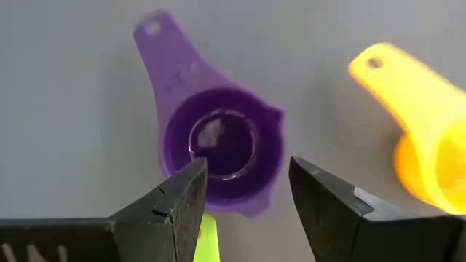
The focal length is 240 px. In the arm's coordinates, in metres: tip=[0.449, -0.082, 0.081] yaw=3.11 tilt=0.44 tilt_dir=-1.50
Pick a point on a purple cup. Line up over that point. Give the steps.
Purple cup: at (221, 145)
Where the gripper would land: (252, 166)
Error right in the image ≈ -0.020 m
Error up in the image ≈ 0.014 m
Image right, in the arm's axes = (cos(yaw), sin(yaw)) = (cos(3.11), sin(3.11)) = (-1.000, 0.032)
Image up, in the arm's axes = (-sin(yaw), cos(yaw)) = (-0.032, -1.000)
Move = error right × image right + error up × image up = -0.020 × (-1.000, 0.032) + 0.014 × (-0.032, -1.000) = (0.020, -0.015) m
Target = tip + move = (0.449, -0.082) + (0.020, -0.015) = (0.469, -0.097) m
Distance to move = √(0.020² + (-0.015)²) = 0.025 m
Lined up before moving (within 0.02 m)? 0.025 ≥ 0.02, so no
